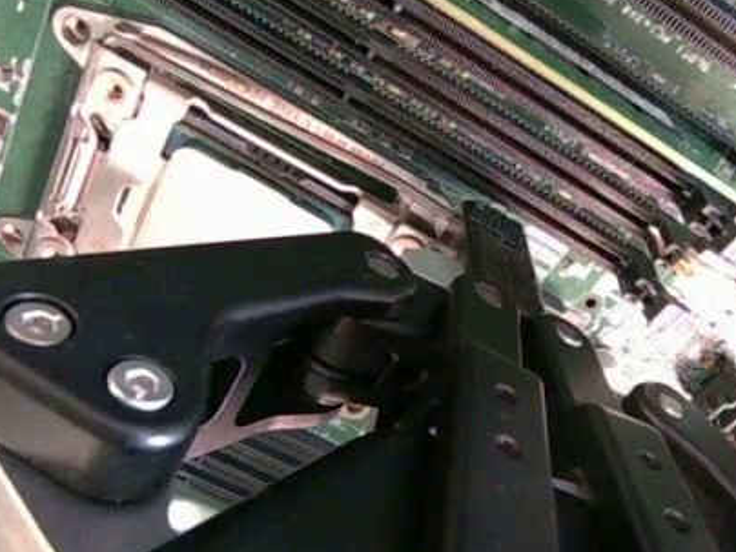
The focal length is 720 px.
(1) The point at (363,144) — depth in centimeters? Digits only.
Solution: 15.4
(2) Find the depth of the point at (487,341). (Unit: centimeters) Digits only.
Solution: 10.9
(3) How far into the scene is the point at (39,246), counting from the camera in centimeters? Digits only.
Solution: 17.3
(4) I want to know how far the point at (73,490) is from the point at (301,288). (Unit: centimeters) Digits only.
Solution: 4.1
